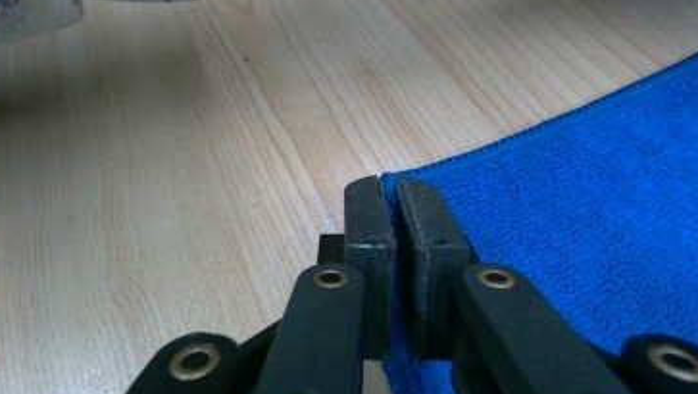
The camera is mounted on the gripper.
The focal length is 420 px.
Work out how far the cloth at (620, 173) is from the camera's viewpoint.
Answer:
4.8 inches.
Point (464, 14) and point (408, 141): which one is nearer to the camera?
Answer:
Point (408, 141).
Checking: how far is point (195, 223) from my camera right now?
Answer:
5.2 inches.
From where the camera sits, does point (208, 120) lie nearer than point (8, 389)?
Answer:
Nope.
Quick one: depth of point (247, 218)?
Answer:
5.2 inches.
